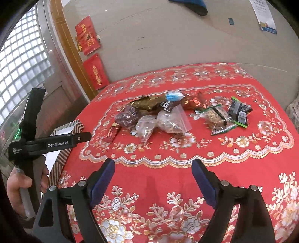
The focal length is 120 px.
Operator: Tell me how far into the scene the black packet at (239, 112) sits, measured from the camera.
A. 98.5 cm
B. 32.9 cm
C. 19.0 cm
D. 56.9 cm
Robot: C. 19.0 cm
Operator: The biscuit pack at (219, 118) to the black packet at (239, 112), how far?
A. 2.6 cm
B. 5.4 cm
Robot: B. 5.4 cm
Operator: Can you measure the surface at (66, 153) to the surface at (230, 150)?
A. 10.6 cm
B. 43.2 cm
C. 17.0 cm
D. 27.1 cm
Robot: B. 43.2 cm
